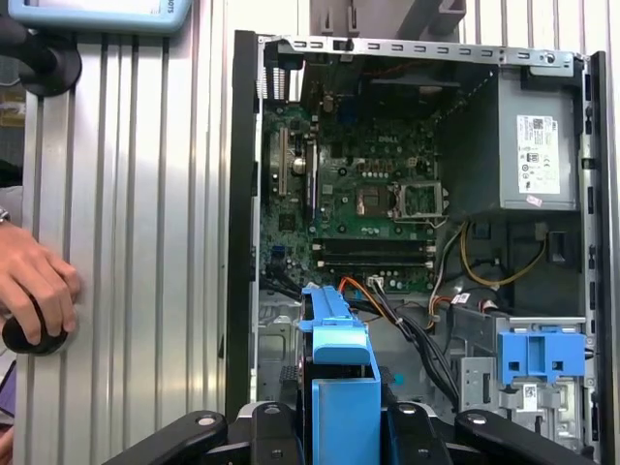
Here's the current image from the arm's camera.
I'd like the distance from the camera to the spot at (52, 49). Measure in centimetres.
=> The spot at (52, 49) sits about 49.7 centimeters away.
I'd like the distance from the camera to the spot at (45, 324). Measure in centimetres.
=> The spot at (45, 324) sits about 43.8 centimeters away.
I'd like the distance from the camera to the spot at (40, 191). Measure in centimetres.
=> The spot at (40, 191) sits about 49.6 centimeters away.
